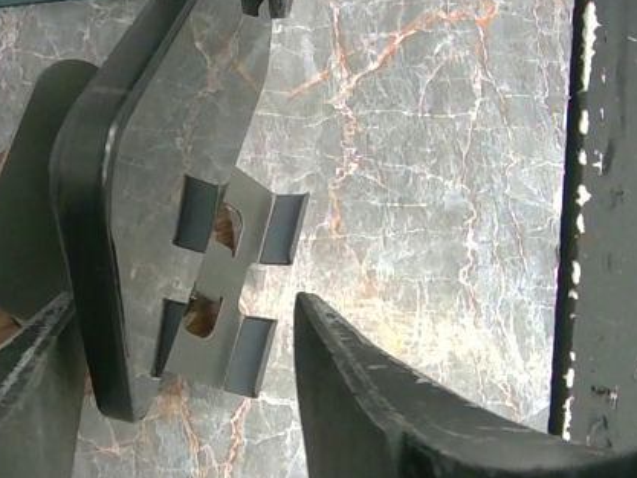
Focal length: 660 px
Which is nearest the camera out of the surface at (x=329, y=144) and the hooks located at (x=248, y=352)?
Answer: hooks located at (x=248, y=352)
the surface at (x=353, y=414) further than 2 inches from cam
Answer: Yes.
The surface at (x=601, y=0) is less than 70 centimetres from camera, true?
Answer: Yes.
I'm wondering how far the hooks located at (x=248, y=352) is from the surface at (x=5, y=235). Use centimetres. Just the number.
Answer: 8.8
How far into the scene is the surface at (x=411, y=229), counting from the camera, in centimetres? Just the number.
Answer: 25.9
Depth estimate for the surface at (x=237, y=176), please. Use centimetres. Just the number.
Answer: 21.2
